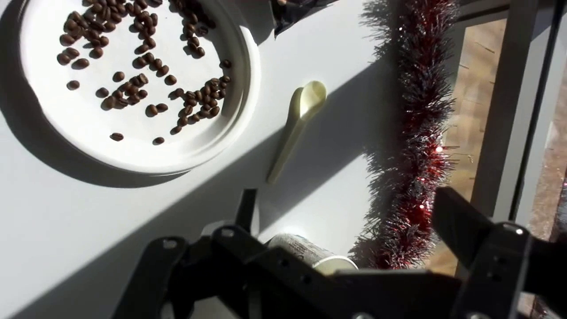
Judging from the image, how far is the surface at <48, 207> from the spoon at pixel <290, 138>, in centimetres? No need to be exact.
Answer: 27 centimetres.
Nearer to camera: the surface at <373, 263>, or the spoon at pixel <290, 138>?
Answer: The spoon at pixel <290, 138>.
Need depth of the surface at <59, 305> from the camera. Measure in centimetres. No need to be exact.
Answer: 34 centimetres.
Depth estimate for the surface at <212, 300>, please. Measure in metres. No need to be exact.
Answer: 0.41 metres.
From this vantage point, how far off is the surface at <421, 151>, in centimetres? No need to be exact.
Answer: 50 centimetres.
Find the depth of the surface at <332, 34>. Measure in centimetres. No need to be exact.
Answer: 43 centimetres.
